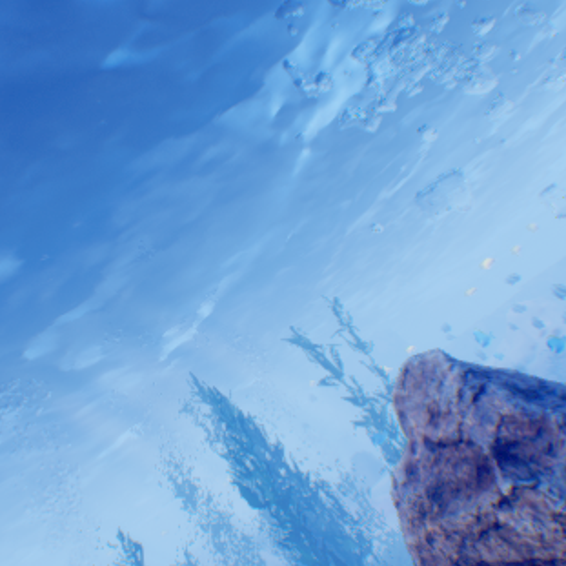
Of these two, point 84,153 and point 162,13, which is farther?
point 84,153

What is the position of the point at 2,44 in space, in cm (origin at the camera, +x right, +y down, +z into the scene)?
(-465, -394, 911)

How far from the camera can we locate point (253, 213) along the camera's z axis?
20858mm

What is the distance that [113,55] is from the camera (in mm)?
10928

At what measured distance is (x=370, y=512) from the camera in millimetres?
20411

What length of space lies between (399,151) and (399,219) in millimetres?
8948

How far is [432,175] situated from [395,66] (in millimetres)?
12713

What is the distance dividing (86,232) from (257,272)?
11.9m

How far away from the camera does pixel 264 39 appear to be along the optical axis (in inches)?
537

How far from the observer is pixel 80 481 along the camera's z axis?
3702 centimetres

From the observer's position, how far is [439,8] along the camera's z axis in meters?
17.9

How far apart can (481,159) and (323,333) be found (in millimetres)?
18682

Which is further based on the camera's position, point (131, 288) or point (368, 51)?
point (131, 288)

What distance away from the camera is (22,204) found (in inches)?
488

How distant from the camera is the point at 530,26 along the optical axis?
23.5 meters

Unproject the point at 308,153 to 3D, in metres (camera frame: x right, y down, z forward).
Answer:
(0.67, -4.25, 19.88)

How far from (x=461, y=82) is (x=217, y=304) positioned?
13.0 metres

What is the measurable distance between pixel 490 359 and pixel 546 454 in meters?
36.2

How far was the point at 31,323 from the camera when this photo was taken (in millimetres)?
16675

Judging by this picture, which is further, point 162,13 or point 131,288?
point 131,288

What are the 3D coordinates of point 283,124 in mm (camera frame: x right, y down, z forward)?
(-143, -4559, 17256)

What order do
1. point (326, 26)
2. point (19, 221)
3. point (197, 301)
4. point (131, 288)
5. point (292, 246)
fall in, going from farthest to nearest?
point (292, 246)
point (197, 301)
point (131, 288)
point (326, 26)
point (19, 221)

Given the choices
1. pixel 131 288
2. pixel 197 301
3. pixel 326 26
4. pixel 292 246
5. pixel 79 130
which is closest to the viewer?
pixel 79 130
